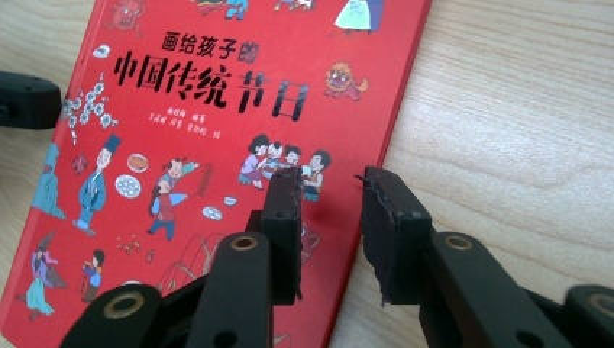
Input: Which has the larger distance to the camera, the surface at [301, 60] or the surface at [219, 250]?
Output: The surface at [301, 60] is further.
Input: Quick one: depth of the surface at [64, 257]?
Output: Roughly 0.160 metres.
Input: Any idea how far the surface at [283, 331] is from the surface at [575, 239]?
Output: 0.100 metres
